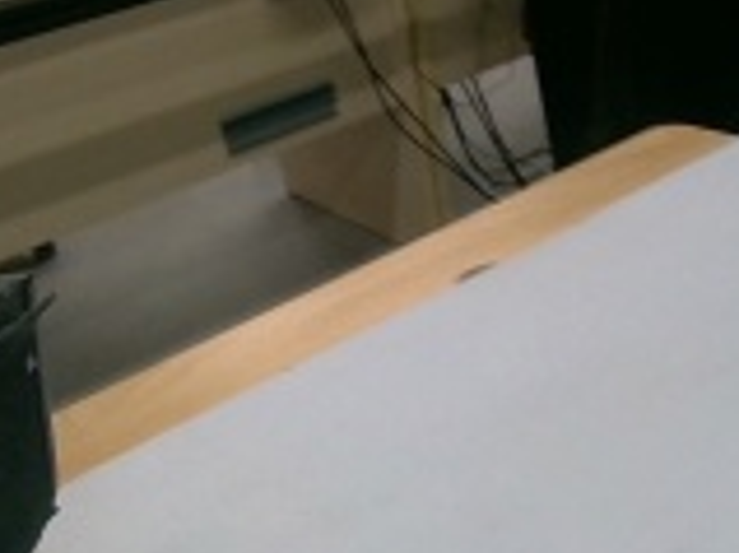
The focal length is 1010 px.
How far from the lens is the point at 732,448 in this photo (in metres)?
0.39

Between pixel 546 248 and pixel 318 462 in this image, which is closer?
pixel 318 462

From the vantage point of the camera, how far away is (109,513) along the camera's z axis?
42.9cm

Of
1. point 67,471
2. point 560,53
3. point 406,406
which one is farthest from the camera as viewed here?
point 560,53

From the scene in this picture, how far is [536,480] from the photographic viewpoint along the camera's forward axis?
39.8 cm

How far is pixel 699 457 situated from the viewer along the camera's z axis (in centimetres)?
39.3

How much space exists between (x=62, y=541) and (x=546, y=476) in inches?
7.80

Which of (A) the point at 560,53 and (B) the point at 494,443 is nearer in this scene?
(B) the point at 494,443

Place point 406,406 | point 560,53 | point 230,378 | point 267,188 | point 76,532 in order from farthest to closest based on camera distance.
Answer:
point 267,188 → point 560,53 → point 230,378 → point 406,406 → point 76,532

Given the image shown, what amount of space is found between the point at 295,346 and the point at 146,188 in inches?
42.25

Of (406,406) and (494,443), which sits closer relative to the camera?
(494,443)

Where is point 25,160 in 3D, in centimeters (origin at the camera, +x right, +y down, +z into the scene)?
(-49.0, -16.7, 145.5)

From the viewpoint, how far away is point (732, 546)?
1.145 ft

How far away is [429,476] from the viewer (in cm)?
41.1

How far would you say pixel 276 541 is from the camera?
395 mm

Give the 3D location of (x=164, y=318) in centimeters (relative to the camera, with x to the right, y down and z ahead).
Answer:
(-38.5, 7.8, 193.2)

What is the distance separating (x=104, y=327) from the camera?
194.7 cm

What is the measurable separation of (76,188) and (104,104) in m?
0.13

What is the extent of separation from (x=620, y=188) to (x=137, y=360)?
1.30 m

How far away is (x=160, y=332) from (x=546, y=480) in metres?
1.56

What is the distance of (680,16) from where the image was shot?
155.1 centimetres

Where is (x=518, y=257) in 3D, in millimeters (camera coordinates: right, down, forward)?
(84, -11, 561)
